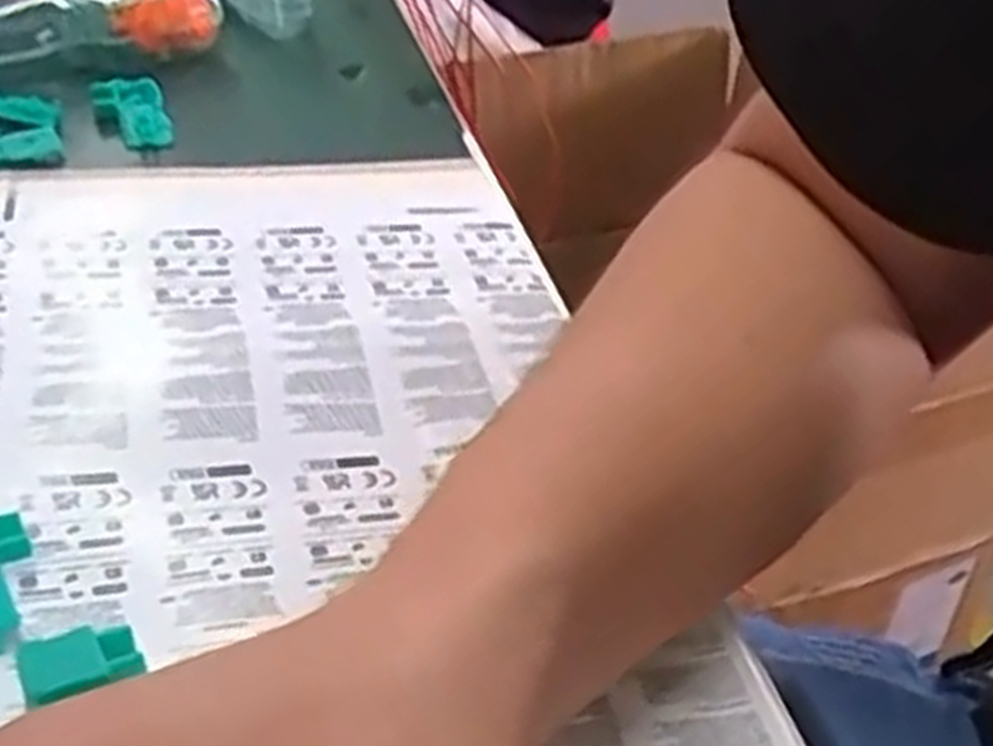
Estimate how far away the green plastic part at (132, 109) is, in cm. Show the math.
Edge pixels: (93, 115), (169, 115)
Real size ≈ 3.0 cm
Apparent size = 169 − 93 = 76 px
Focal length ≈ 1260 px
Distance = focal length × real size / apparent size = 1260 × 3.0 / 76 = 49.7 cm
